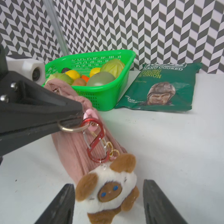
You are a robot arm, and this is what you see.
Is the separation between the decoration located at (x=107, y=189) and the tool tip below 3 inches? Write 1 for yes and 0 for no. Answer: 1
